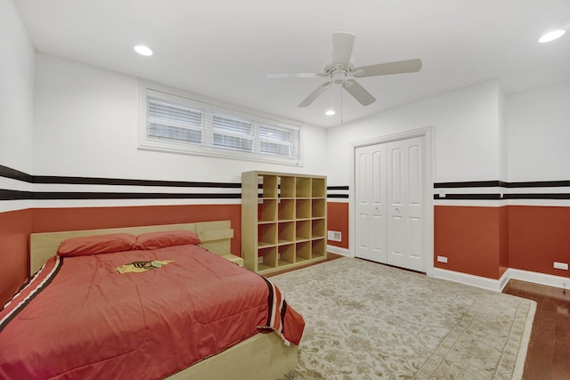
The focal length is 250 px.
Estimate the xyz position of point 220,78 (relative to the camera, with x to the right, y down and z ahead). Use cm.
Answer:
(-82, -142, 325)

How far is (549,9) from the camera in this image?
2.01m

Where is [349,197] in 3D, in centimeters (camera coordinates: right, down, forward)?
(124, 14, 491)

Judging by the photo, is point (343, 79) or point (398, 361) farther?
point (343, 79)

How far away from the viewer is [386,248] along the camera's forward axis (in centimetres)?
438

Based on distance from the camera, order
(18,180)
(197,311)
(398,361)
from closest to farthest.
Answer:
(197,311)
(398,361)
(18,180)

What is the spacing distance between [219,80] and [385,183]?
3.09 metres

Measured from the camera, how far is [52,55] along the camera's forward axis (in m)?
2.75

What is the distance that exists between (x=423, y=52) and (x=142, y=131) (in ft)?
11.1

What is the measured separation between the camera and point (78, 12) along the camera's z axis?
2.11 m

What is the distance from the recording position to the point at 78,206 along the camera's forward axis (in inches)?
113

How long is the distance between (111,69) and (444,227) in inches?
190

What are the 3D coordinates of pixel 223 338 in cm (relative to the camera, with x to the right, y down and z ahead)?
(-37, 89, 152)

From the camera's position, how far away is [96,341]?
1179mm

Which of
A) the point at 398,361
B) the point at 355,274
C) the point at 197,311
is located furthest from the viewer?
the point at 355,274

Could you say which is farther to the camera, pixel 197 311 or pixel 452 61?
pixel 452 61

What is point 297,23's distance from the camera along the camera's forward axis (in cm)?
220

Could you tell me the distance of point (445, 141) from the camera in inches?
144

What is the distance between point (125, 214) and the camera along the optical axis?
312 centimetres

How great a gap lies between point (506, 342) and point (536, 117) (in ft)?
10.1

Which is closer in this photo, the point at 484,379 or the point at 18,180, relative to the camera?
the point at 484,379

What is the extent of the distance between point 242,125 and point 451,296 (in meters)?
3.75

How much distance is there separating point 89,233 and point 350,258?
13.0ft
